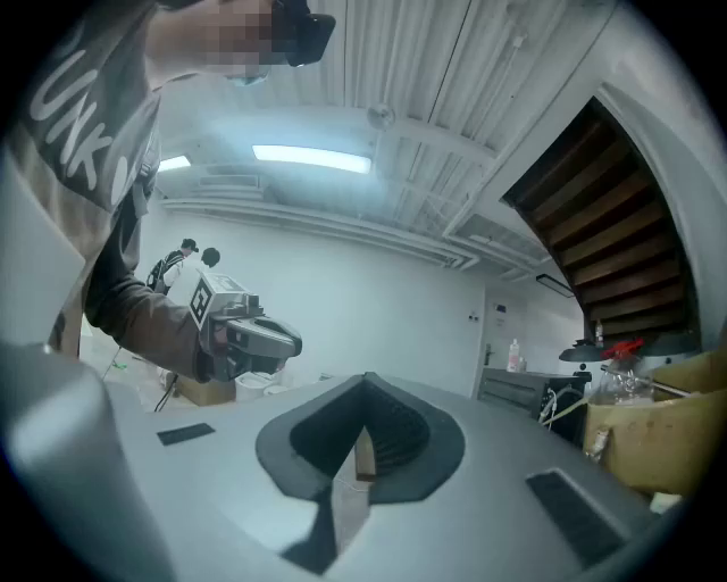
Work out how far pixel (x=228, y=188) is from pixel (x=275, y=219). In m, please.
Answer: 0.87 m
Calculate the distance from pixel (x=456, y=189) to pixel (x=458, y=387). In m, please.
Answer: 2.61 m
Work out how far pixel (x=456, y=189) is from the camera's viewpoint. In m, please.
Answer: 1.62 m
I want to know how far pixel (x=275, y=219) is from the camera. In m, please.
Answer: 2.43 m
